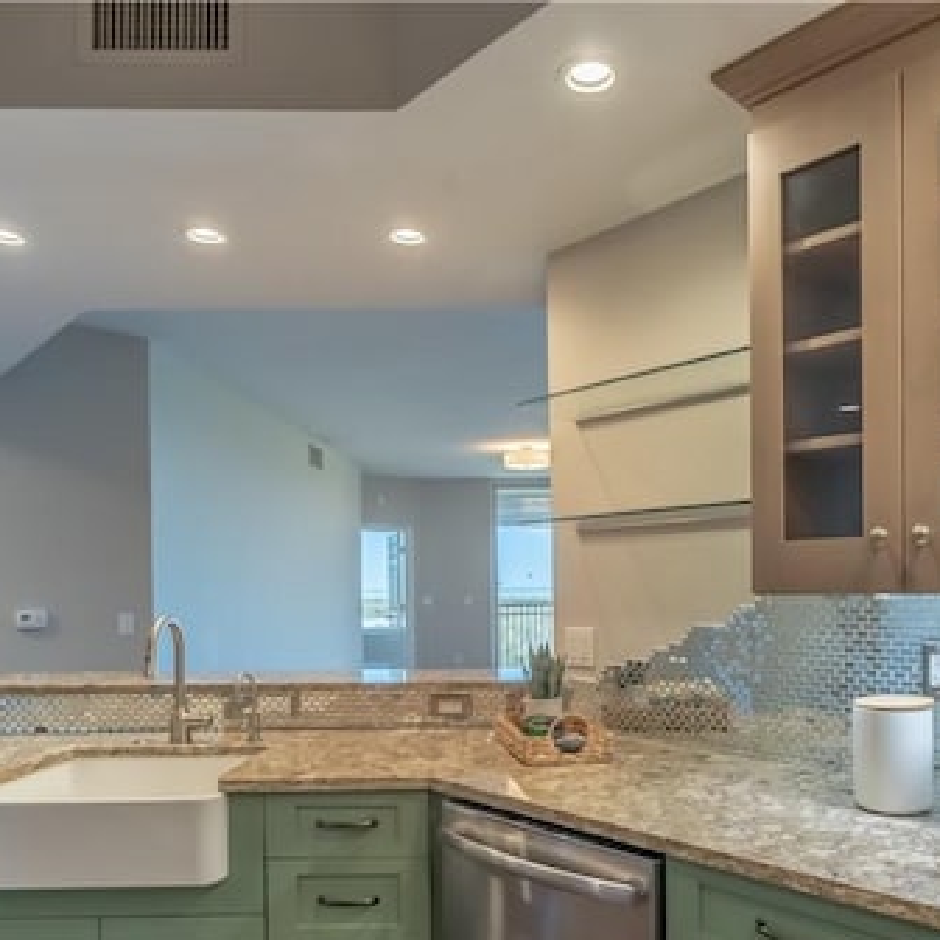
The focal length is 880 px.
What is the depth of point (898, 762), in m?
1.55
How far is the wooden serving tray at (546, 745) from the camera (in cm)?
201.1
